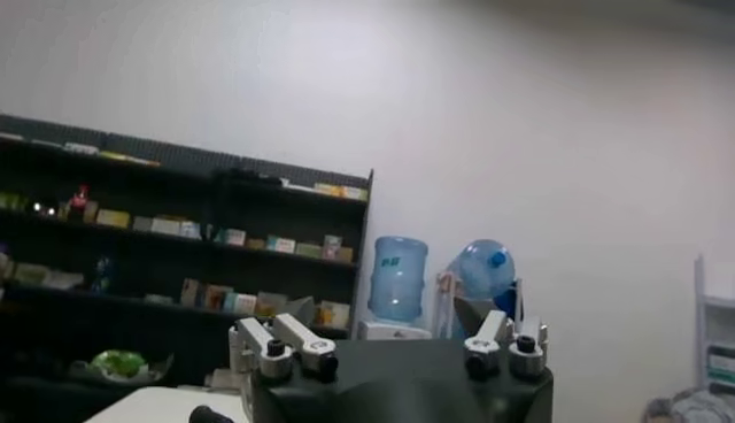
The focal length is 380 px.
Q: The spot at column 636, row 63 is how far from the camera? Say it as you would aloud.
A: two hundred forty-eight centimetres
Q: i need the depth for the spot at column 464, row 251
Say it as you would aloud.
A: one hundred eighty-five centimetres
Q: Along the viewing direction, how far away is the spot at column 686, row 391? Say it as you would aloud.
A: two hundred fourteen centimetres
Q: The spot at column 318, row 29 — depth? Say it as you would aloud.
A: two hundred twenty-six centimetres
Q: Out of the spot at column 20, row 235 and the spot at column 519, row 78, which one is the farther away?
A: the spot at column 519, row 78
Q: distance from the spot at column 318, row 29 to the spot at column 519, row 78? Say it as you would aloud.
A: one hundred twenty-eight centimetres
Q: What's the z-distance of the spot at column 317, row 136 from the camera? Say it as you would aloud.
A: two hundred seventeen centimetres
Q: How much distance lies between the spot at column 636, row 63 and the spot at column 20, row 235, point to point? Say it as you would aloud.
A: three hundred seventy-five centimetres
